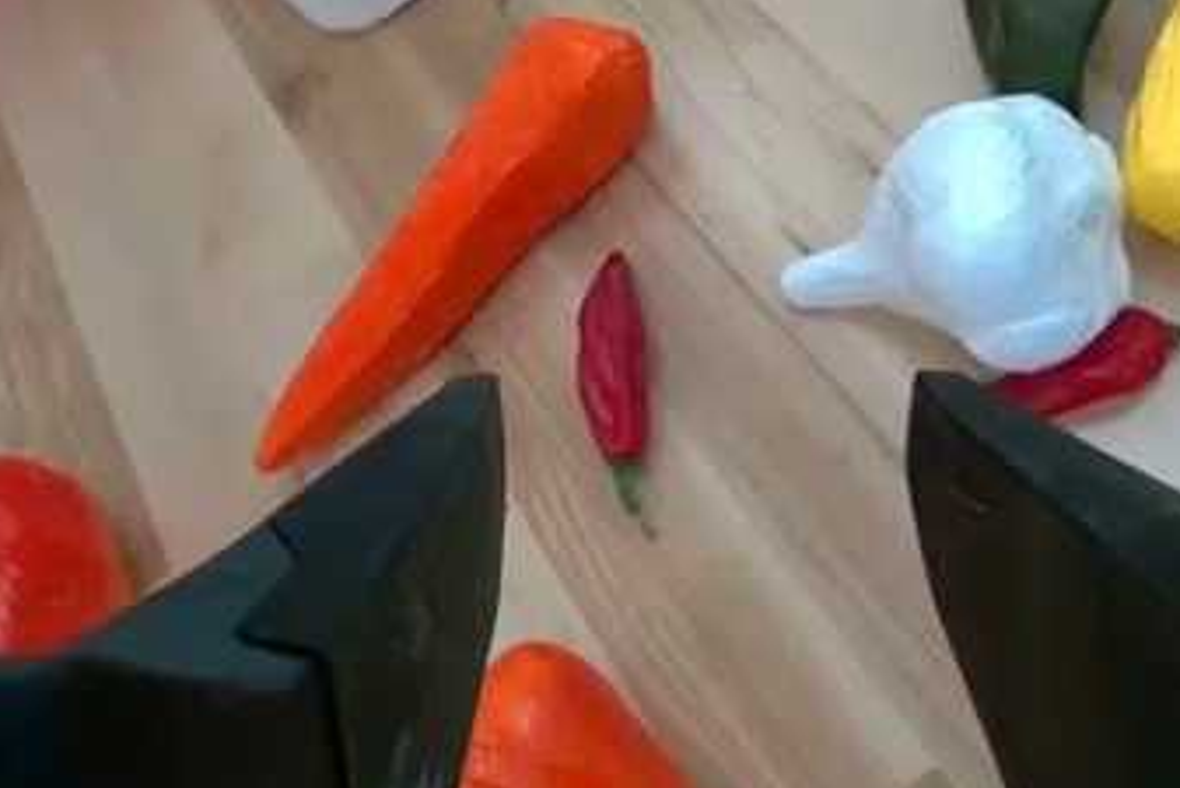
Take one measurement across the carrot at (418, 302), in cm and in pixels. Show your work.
True size ≈ 13.7 cm
Opposite edges: (305, 454), (625, 28)
Size in pixels = √((625 − 305)² + (454 − 28)²) = 533 px
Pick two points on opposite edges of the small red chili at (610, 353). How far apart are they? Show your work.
True size ≈ 5.6 cm
Opposite edges: (607, 257), (615, 485)
Size in pixels = √((615 − 607)² + (485 − 257)²) = 228 px
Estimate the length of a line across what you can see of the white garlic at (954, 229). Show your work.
True size ≈ 5.2 cm
Opposite edges: (884, 165), (1083, 347)
Size in pixels = √((1083 − 884)² + (347 − 165)²) = 270 px
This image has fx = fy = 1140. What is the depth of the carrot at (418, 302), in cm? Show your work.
Depth = focal length × true size / size in pixels = 1140 × 13.7 / 533 = 29.3 cm
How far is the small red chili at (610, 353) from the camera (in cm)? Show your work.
Depth = focal length × true size / size in pixels = 1140 × 5.6 / 228 = 28.0 cm
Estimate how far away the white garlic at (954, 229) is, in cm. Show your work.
Depth = focal length × true size / size in pixels = 1140 × 5.2 / 270 = 22.0 cm
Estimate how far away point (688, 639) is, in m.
0.247
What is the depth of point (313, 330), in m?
0.320
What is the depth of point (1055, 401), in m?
0.233
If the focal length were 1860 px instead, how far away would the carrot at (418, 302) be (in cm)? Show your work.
Depth = focal length × true size / size in pixels = 1860 × 13.7 / 533 = 47.8 cm
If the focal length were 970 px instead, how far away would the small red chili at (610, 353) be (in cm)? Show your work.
Depth = focal length × true size / size in pixels = 970 × 5.6 / 228 = 23.8 cm
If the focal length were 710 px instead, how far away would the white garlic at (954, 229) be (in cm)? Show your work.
Depth = focal length × true size / size in pixels = 710 × 5.2 / 270 = 13.7 cm
